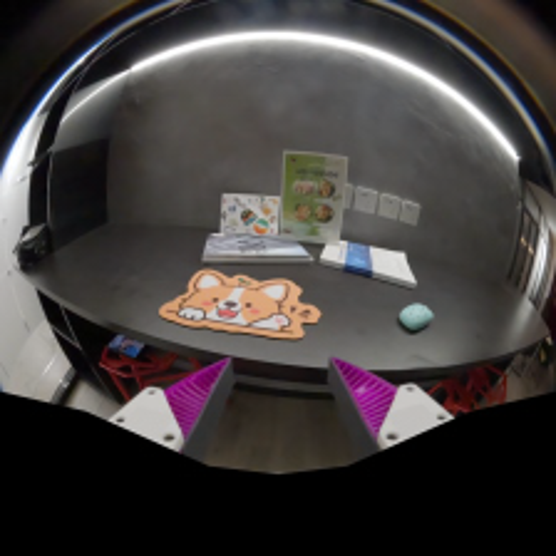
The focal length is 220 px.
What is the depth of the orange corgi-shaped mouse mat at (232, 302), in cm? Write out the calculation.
Real size ≈ 27.9 cm
Opposite edges: (176, 295), (322, 314)
Size in the image = sqrt((322 - 176)^2 + (314 - 295)^2) = 147 px
Distance = focal length * real size / size in the image = 220 * 27.9 / 147 = 41.8 cm
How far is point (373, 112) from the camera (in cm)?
57.1
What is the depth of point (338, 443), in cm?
96.1
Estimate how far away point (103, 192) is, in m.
0.749
